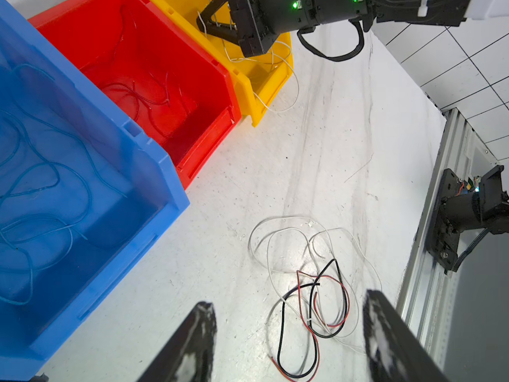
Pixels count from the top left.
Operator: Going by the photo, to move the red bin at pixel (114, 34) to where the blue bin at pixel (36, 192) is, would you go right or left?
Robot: left
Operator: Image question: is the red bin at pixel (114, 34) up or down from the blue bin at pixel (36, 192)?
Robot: up
